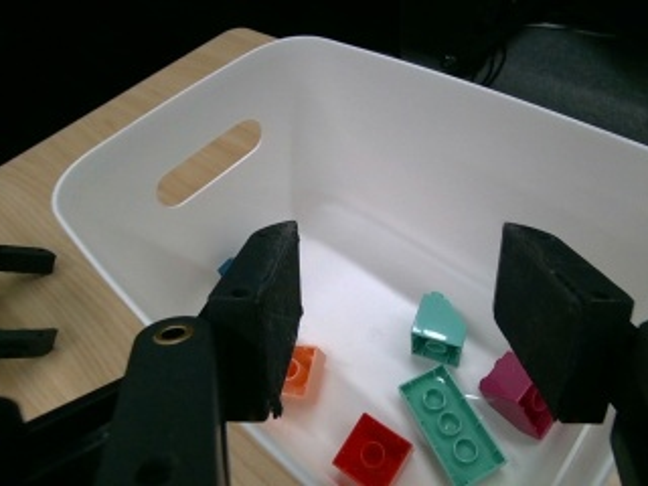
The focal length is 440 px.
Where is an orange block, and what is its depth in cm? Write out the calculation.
Pixel: (308, 359)
Opposite edges: (297, 397), (311, 347)
Apparent size = √((311 - 297)² + (397 - 347)²) = 52 px
Actual size ≈ 3.2 cm
Depth = focal length · actual size / apparent size = 440 · 3.2 / 52 = 27.1 cm
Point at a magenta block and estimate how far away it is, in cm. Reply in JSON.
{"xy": [509, 389], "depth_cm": 24.2}
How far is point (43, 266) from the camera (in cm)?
36.6
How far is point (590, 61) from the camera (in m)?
1.538
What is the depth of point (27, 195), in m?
0.445
